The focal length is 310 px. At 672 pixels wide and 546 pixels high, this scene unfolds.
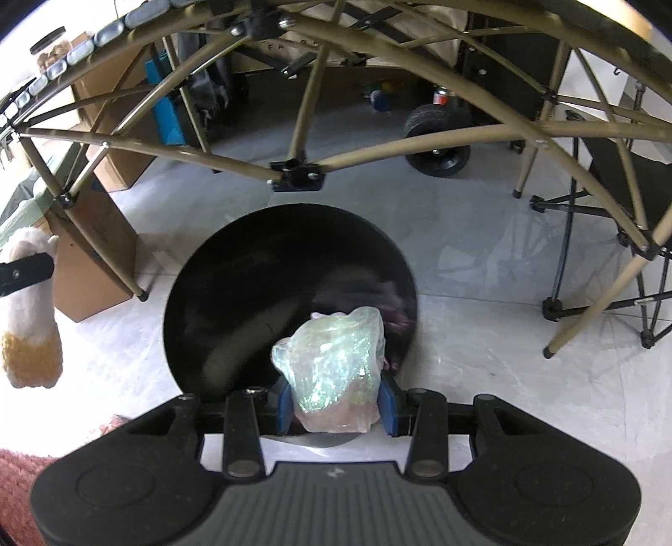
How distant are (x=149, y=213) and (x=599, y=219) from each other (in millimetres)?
1284

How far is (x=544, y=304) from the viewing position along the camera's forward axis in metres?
0.516

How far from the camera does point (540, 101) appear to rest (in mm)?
589

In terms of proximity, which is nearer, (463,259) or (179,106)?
(463,259)

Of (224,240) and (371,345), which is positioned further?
(224,240)

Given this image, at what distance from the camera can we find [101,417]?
46.6 centimetres

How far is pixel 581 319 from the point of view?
0.364 metres

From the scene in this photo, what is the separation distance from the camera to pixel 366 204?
67.8cm

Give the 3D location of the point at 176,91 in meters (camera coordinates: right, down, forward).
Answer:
(-0.472, -0.620, 0.667)

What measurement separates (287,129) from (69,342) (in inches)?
34.82

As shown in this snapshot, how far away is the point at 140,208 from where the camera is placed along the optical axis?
2.489 ft

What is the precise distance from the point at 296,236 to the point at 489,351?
381 millimetres

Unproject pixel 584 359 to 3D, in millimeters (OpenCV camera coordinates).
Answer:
(480, 110, 461)

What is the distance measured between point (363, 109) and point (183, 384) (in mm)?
1034

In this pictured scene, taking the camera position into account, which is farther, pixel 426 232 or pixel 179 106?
pixel 179 106

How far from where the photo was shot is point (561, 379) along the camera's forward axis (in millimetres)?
450

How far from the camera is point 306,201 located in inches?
27.47
